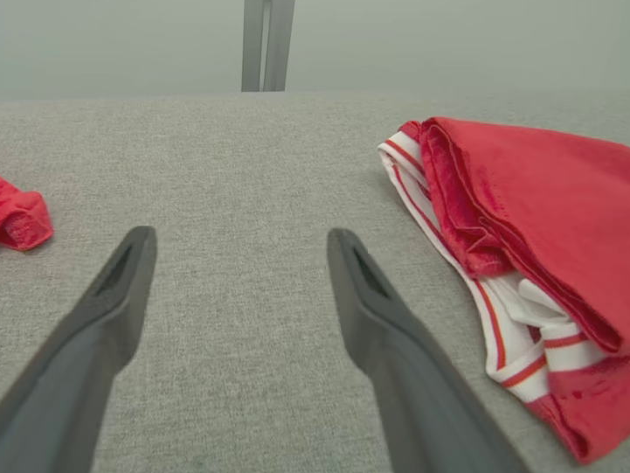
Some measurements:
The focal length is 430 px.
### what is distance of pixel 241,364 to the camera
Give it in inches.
7.3

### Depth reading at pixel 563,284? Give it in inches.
8.0

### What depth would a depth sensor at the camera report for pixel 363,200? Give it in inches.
11.2

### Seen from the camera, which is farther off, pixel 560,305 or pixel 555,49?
pixel 555,49

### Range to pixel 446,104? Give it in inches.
17.4

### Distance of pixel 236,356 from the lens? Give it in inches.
7.4

